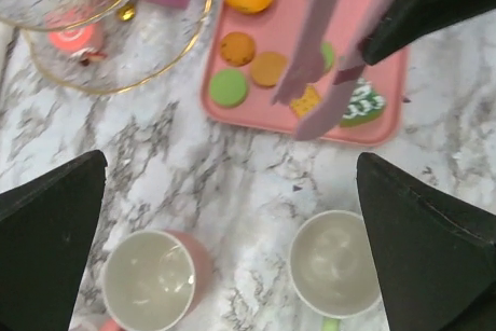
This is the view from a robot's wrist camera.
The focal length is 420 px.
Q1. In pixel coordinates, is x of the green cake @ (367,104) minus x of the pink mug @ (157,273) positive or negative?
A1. positive

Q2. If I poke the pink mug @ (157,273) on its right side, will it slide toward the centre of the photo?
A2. no

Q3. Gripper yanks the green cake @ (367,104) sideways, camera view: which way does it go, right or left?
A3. left

